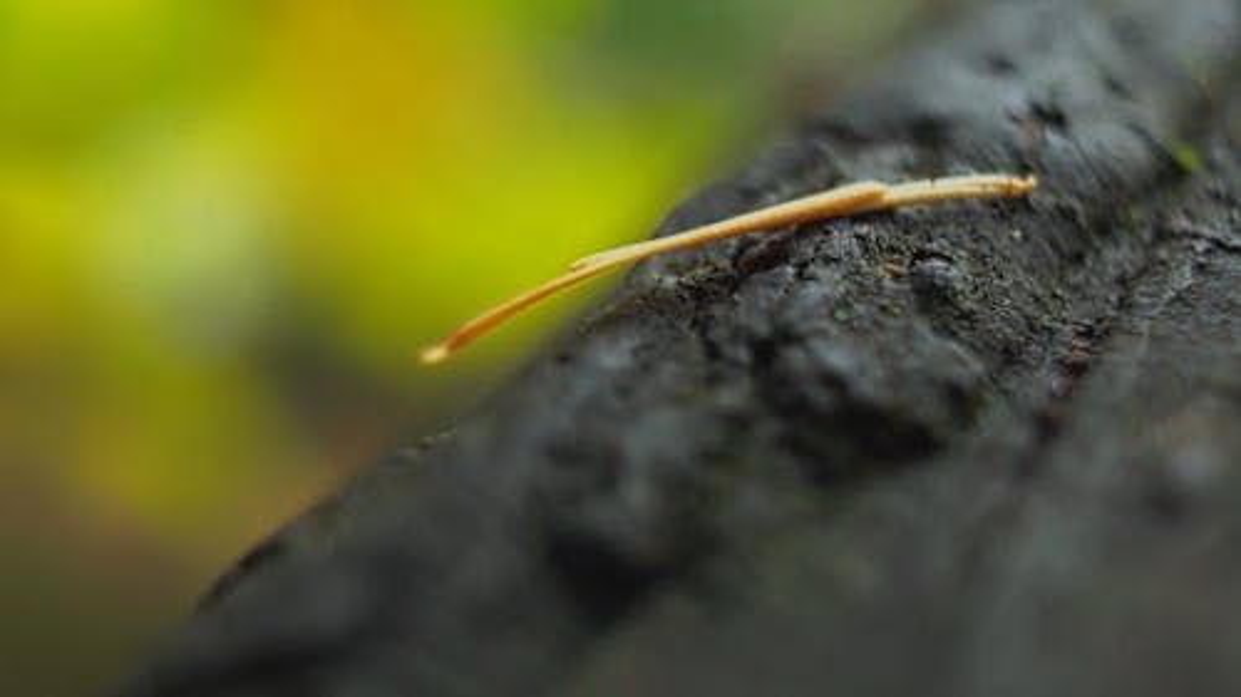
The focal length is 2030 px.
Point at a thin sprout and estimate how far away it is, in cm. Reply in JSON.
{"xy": [743, 224], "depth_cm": 12.6}
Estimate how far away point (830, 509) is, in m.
0.101
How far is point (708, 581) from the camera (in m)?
0.098
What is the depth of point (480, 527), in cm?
10.0
